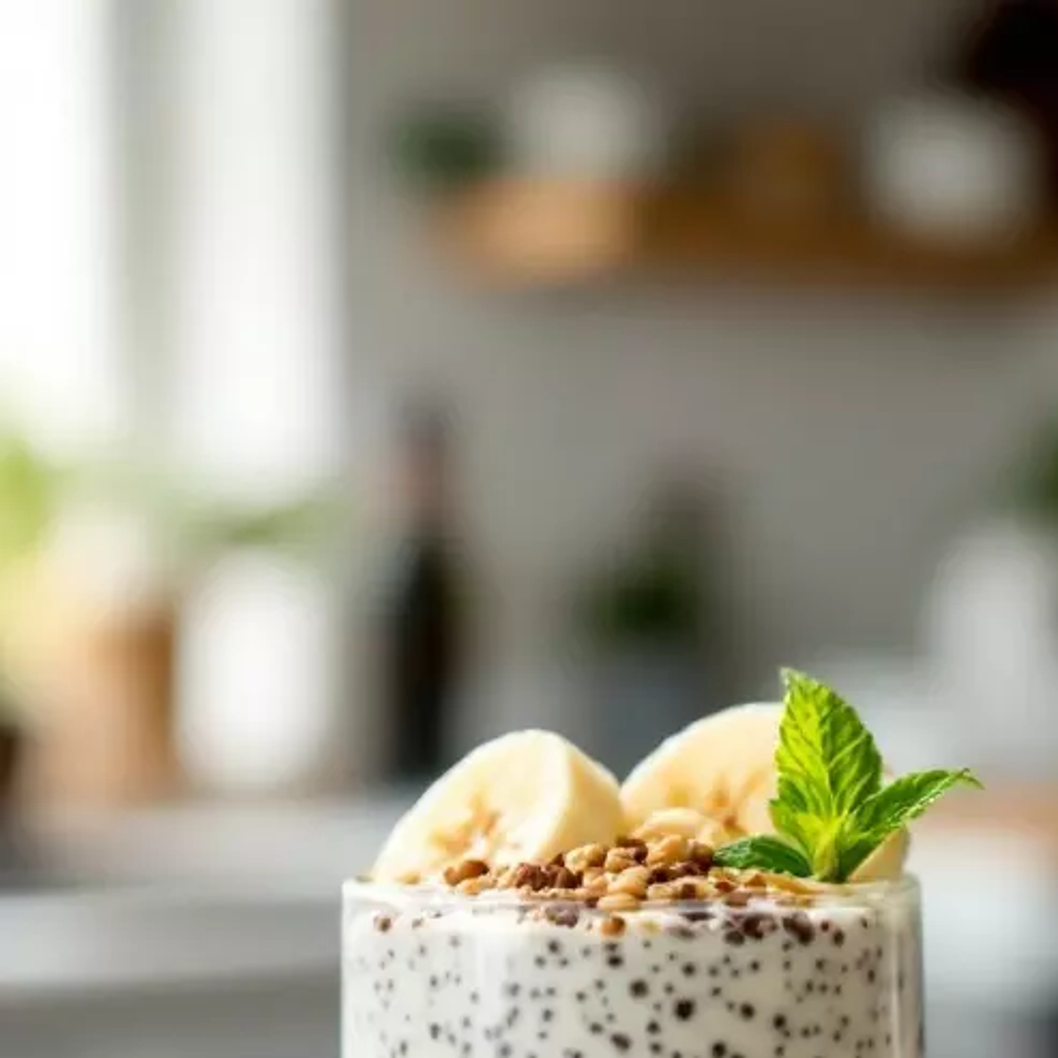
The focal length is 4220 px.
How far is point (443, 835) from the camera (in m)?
0.579
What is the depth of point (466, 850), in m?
0.578
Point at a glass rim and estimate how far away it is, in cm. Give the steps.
Location: (544, 902)
Opposite edges: (346, 898), (917, 898)
Apparent span = 917 − 346 = 571 px
Physical span ≈ 7.5 cm
Depth = focal length × physical span / apparent span = 4220 × 7.5 / 571 = 55.4 cm
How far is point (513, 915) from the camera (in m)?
0.539
